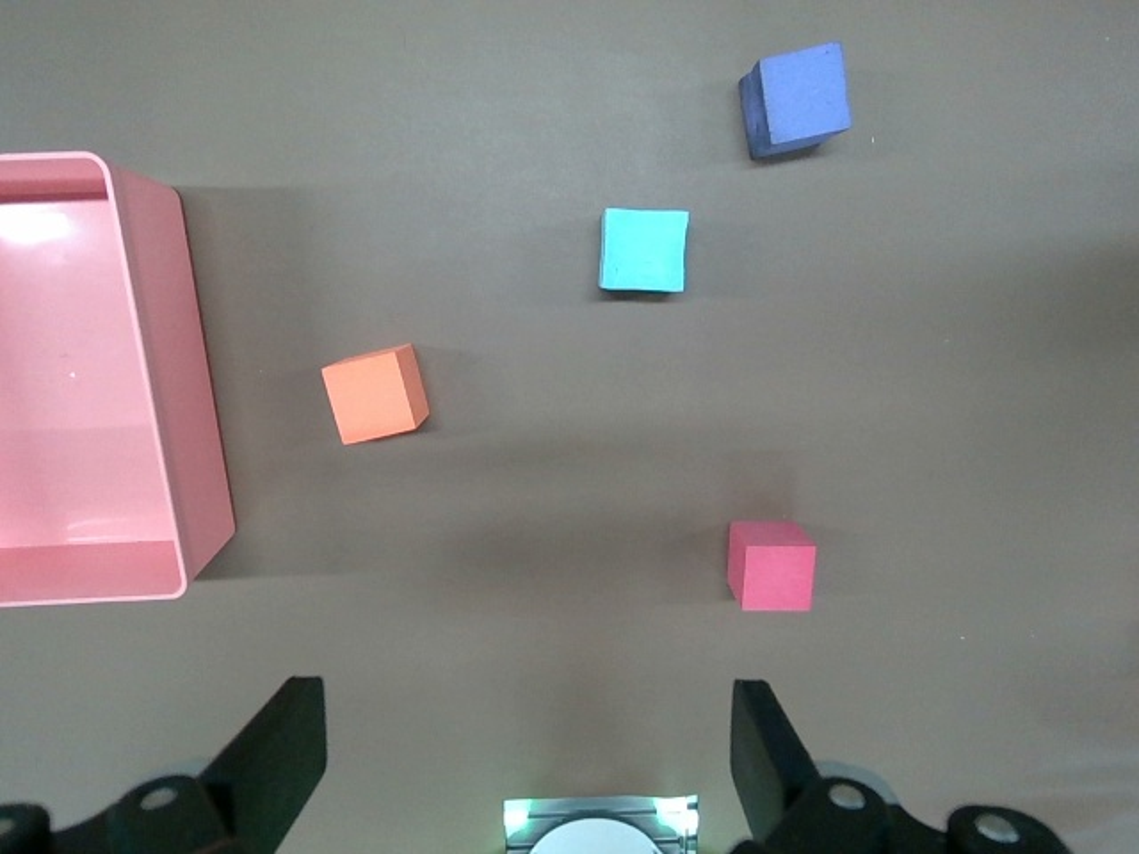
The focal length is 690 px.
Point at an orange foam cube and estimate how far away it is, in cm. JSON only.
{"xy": [378, 399], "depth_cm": 53.5}
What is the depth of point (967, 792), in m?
0.694
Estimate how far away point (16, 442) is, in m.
0.599
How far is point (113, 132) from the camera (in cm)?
54.3
